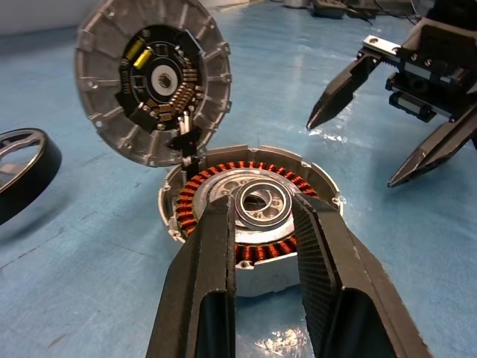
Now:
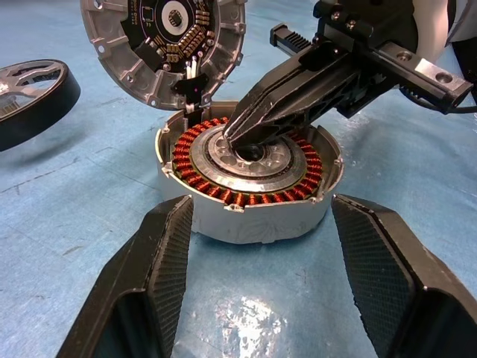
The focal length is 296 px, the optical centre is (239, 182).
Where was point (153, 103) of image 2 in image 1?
[151, 163]
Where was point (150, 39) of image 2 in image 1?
[143, 103]
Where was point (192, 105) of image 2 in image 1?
[189, 158]
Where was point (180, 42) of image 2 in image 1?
[171, 101]
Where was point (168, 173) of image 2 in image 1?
[175, 235]
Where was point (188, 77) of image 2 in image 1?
[183, 132]
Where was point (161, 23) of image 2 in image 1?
[152, 87]
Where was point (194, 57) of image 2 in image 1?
[185, 112]
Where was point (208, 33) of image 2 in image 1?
[196, 87]
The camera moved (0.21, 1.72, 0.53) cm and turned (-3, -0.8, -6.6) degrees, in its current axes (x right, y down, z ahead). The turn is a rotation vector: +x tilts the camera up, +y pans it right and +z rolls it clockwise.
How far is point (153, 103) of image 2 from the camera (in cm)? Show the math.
Same point in image 1: (151, 163)
Lens distortion: small
Without the rotation = (151, 163) rotated by (3, 0.8, 6.6) degrees = (159, 138)
Parallax in y = 138 - 103 = 35 px
Pixels from centre = 138 - 182 = -44 px
Depth = (focal length * move down - pixels from centre * move ahead) / parallax = (296 * 1.72 - (-44) * 0.53) / 35 = (509.12 - (-23.32)) / 35 = 532.44 / 35 = 15.2 cm
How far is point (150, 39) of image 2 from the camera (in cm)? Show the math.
Same point in image 1: (143, 103)
Lens distortion: small
Without the rotation = (143, 103) rotated by (3, 0.8, 6.6) degrees = (157, 76)
Parallax in y = 76 - 39 = 37 px
Pixels from centre = 76 - 182 = -106 px
Depth = (focal length * move down - pixels from centre * move ahead) / parallax = (296 * 1.72 - (-106) * 0.53) / 37 = (509.12 - (-56.18)) / 37 = 565.3 / 37 = 15.3 cm
